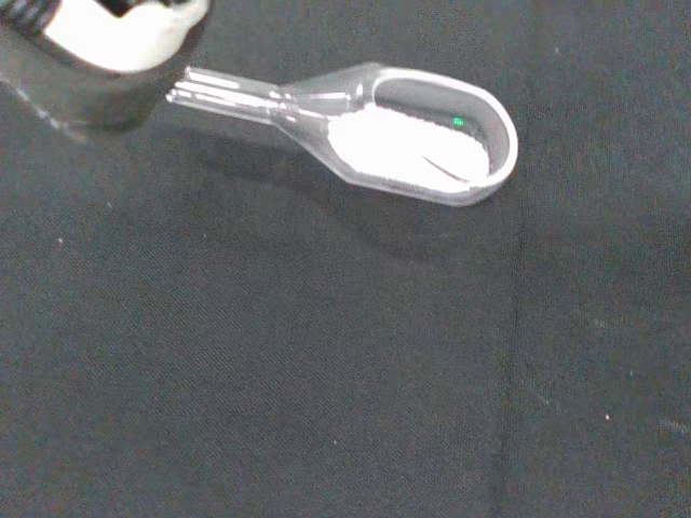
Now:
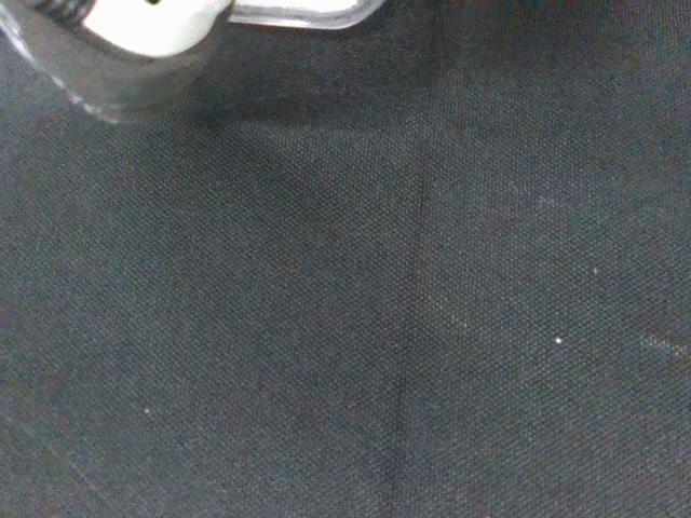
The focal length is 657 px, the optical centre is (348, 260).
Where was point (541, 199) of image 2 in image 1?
[596, 321]
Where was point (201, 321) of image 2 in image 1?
[370, 385]
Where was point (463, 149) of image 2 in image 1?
[544, 284]
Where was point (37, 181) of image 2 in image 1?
[261, 282]
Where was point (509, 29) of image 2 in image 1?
[574, 206]
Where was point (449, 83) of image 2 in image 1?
[535, 239]
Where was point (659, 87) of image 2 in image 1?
[673, 254]
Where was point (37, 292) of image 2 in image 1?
[262, 357]
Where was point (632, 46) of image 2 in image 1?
[656, 225]
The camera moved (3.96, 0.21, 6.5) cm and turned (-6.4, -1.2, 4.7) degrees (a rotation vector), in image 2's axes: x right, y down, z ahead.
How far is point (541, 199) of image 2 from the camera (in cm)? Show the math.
Same point in image 1: (596, 321)
Lens distortion: small
Without the rotation = (596, 321) rotated by (6.4, 1.2, -4.7) degrees = (612, 227)
Shift in x = 612 - 541 = 71 px
Pixels from centre = 612 - 348 = 264 px
Depth = (focal length × move right - pixels from centre × move ahead) / shift = (657 × 3.96 - 264 × 6.5) / 71 = (2601.72 - 1716) / 71 = 885.72 / 71 = 12.5 cm
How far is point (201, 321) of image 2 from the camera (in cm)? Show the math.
Same point in image 1: (370, 385)
Lens distortion: small
Without the rotation = (370, 385) rotated by (6.4, 1.2, -4.7) degrees = (390, 308)
Shift in x = 390 - 201 = 189 px
Pixels from centre = 390 - 348 = 42 px
Depth = (focal length × move right - pixels from centre × move ahead) / shift = (657 × 3.96 - 42 × 6.5) / 189 = (2601.72 - 273) / 189 = 2328.72 / 189 = 12.3 cm
